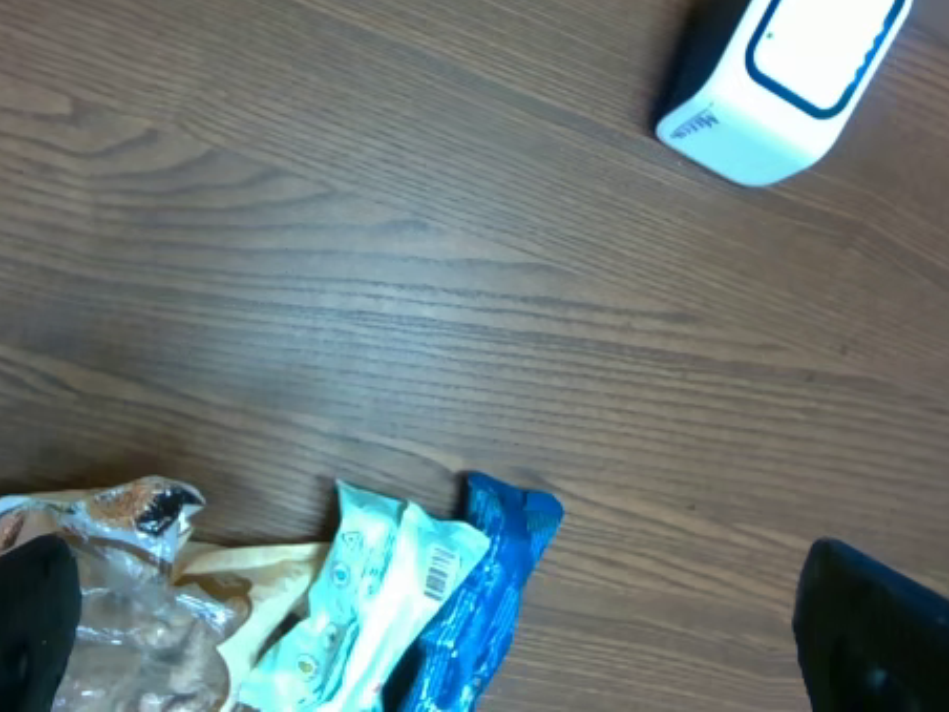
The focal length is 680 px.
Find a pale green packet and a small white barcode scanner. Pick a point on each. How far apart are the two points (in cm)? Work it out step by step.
Pale green packet: at (406, 555), depth: about 32.6 cm
Small white barcode scanner: at (800, 17), depth: about 36.4 cm
Gap in the image plane: about 34.8 cm
Depth gap = 36.4 - 32.6 = 3.8 cm
Straight-line distance = sqrt(gap in the image plane^2 + depth gap^2) = sqrt(34.8^2 + 3.8^2) = 35.0 cm
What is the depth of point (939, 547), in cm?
49.1
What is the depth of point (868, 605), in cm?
7.2
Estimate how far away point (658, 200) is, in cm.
42.5
